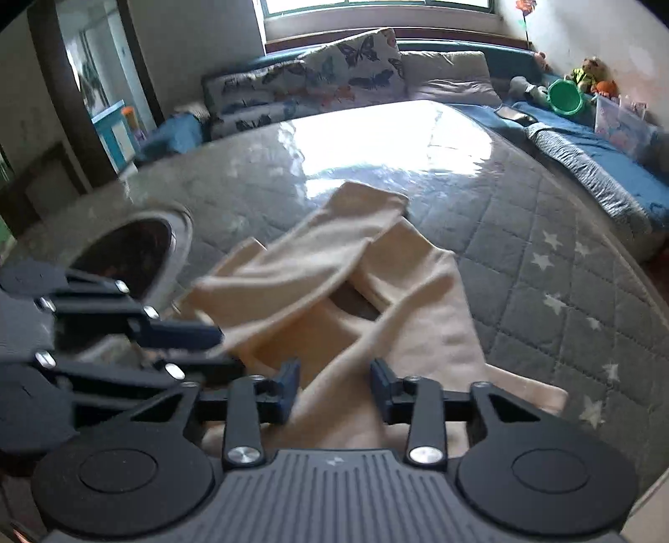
Input: Point (402, 56) is how far from the camera?
A: 55.5 in B: 105.6 in C: 29.2 in
Output: A: 55.5 in
Input: 100 in: is point (325, 109) farther than that from the camera?
A: Yes B: No
Output: B: No
Input: What's the distance between point (77, 354) and point (402, 56)?
A: 50.0 in B: 77.6 in
Output: B: 77.6 in
Input: Can you tell how far point (77, 354) is from the camera?
A: 9.3 in B: 17.1 in C: 31.5 in D: 5.0 in
Output: A: 9.3 in
Input: how far between point (468, 255) and point (494, 138)
A: 11.7 in B: 2.0 in C: 3.6 in D: 6.4 in
Output: A: 11.7 in
